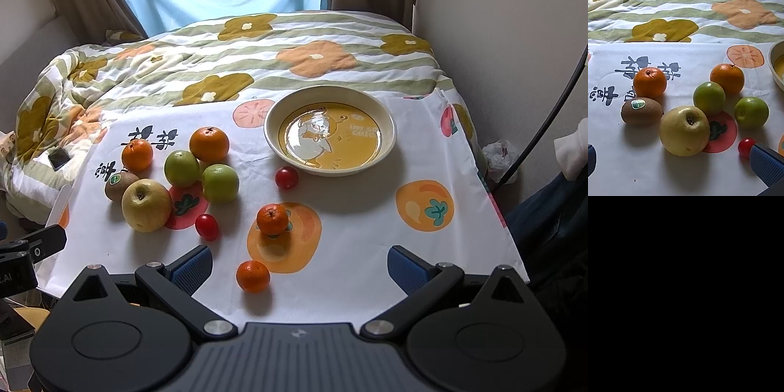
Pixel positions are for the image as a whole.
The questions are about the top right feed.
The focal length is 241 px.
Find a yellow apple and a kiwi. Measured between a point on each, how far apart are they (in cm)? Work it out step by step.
Yellow apple: at (684, 131), depth ≈ 31.1 cm
Kiwi: at (641, 111), depth ≈ 36.2 cm
Difference in the image plane ≈ 6.6 cm
Depth difference = 36.2 - 31.1 = 5.1 cm
Straight-line distance = √(difference in the image plane² + depth difference²) = √(6.6² + 5.1²) = 8.3 cm
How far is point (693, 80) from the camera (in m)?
0.454
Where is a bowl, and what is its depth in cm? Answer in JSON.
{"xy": [780, 55], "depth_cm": 48.6}
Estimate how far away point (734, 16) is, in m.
0.958
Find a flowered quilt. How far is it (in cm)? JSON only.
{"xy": [645, 10], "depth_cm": 103.5}
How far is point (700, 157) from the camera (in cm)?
34.4
